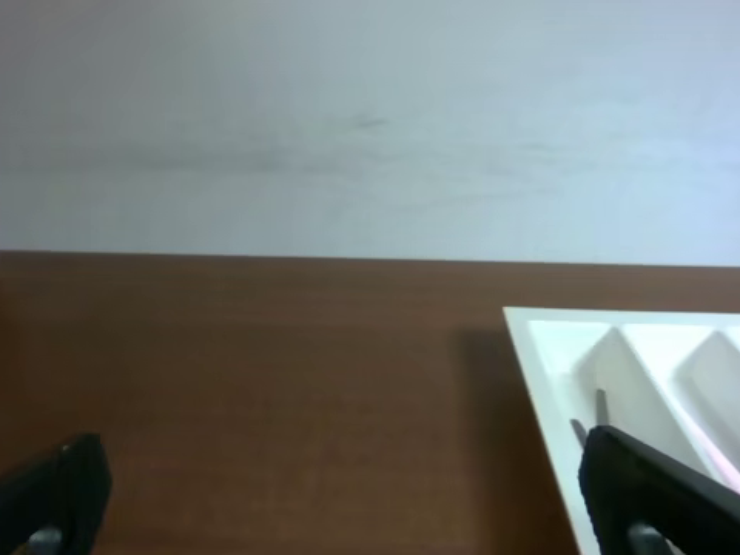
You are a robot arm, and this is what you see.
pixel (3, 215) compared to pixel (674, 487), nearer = Pixel (674, 487)
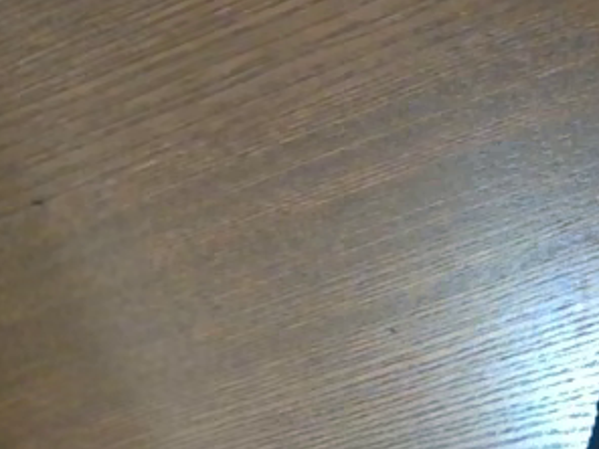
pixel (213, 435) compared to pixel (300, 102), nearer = Pixel (300, 102)
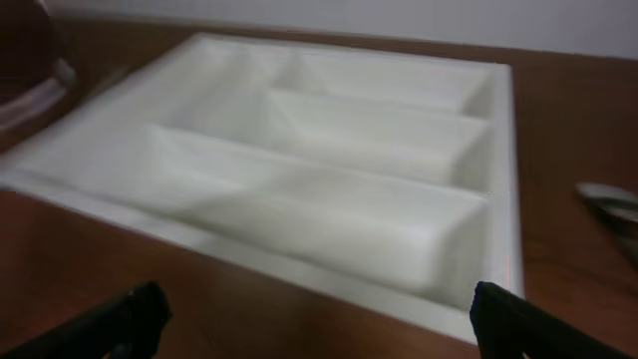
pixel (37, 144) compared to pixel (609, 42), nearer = Pixel (37, 144)
